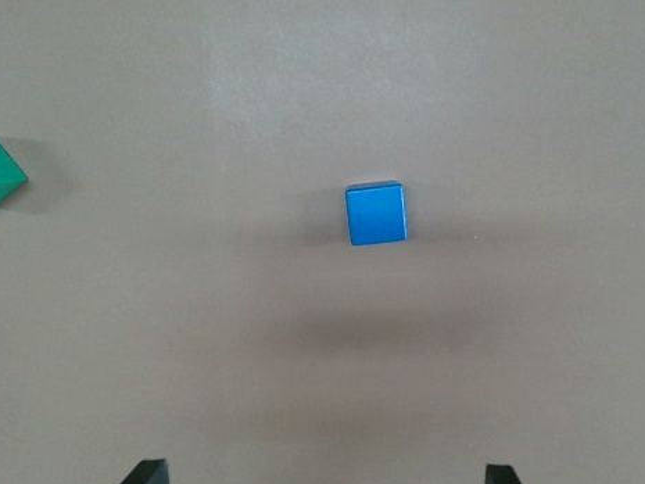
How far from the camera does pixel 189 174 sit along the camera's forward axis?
1.706ft

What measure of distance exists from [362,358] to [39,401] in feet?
1.130

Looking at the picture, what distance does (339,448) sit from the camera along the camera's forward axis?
1.867 ft

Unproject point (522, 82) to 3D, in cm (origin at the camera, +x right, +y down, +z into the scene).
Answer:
(18.2, -14.5, 48.4)

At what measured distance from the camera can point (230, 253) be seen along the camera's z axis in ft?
1.748

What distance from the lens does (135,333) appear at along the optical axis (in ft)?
1.823

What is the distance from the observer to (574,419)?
54.6cm

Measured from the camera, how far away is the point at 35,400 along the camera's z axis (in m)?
0.578

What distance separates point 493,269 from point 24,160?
1.500 ft

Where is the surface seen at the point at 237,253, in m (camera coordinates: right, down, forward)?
(-0.082, 0.012, 0.532)

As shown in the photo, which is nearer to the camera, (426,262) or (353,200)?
(353,200)

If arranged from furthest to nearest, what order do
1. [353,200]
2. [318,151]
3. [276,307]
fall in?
[276,307], [318,151], [353,200]

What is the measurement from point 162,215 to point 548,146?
0.371 meters

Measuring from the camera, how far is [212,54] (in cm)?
49.7

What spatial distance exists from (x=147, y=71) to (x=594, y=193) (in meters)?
0.429

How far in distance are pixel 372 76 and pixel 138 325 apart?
0.334m

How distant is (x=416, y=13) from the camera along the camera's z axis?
1.572ft

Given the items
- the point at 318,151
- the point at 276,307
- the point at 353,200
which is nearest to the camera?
the point at 353,200

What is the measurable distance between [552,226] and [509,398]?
18.7 cm

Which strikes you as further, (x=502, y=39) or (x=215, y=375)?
(x=215, y=375)

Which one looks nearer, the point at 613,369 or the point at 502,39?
the point at 502,39

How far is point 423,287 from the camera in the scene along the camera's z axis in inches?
20.78

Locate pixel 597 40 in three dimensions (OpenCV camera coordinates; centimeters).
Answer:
(24.6, -18.1, 47.3)
